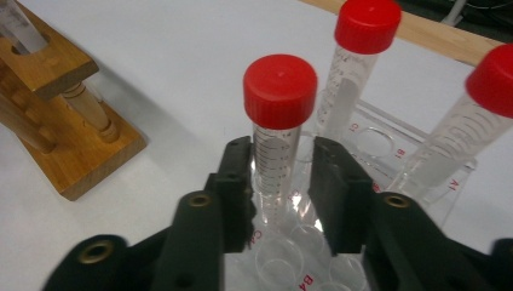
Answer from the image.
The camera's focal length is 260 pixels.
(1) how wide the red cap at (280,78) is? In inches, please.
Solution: About 0.6 in.
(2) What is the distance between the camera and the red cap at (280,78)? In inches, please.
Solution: About 2.3 in.
